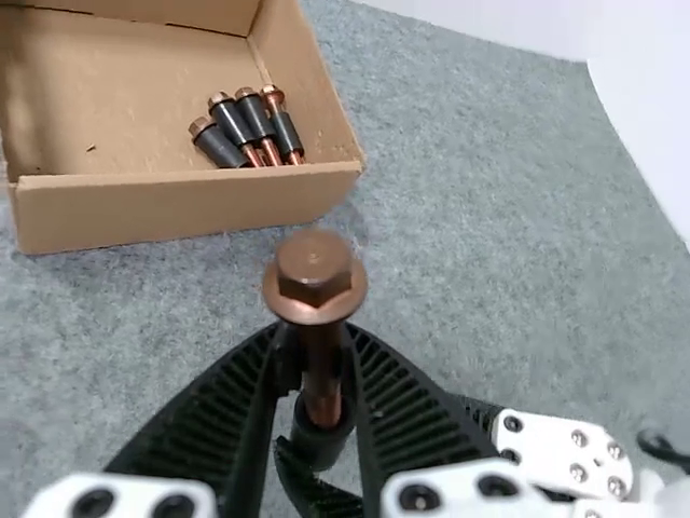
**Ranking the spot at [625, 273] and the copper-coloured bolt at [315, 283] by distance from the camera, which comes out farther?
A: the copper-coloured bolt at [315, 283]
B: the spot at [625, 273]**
B

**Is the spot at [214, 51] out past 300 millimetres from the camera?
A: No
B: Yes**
B

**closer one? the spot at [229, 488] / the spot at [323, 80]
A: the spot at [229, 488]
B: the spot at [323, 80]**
A

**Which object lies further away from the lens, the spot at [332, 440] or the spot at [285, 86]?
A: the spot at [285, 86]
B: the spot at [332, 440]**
A

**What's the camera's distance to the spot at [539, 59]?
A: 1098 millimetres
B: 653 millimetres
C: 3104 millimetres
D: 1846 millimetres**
B

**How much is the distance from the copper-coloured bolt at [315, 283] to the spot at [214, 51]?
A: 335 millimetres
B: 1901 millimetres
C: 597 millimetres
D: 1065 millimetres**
A

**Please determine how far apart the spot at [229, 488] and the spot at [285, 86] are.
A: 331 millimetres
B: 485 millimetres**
A

